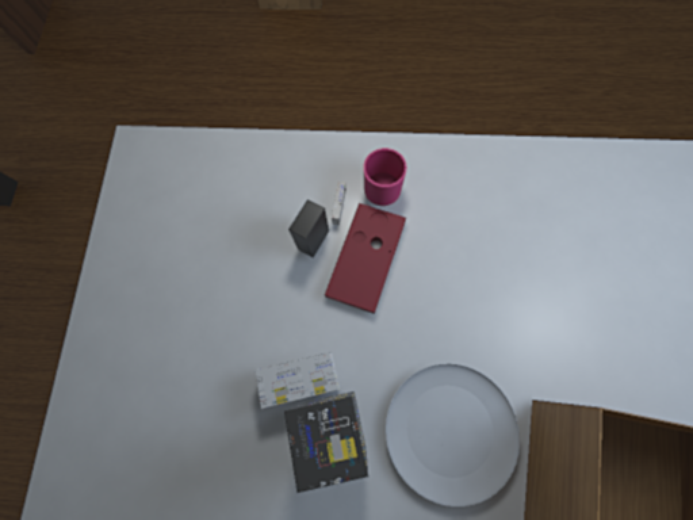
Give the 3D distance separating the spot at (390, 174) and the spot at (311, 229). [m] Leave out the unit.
0.228
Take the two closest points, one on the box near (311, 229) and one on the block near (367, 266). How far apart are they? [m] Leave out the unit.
0.036
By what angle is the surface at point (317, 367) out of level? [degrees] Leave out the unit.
0
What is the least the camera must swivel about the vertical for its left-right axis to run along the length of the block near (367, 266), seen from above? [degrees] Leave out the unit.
70
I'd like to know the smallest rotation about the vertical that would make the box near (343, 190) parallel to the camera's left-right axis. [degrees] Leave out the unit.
81
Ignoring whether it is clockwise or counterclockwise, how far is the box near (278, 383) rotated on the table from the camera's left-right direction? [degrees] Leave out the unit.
13
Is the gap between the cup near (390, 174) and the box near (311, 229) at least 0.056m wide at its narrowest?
Yes.
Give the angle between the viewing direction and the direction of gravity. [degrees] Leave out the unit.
17
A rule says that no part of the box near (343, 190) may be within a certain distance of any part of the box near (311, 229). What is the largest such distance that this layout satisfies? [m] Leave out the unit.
0.014
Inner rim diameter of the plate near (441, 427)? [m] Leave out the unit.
0.208
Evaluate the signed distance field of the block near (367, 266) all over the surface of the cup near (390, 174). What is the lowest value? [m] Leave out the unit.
0.014
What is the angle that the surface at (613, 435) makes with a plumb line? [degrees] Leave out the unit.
90
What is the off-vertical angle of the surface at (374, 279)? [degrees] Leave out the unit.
90
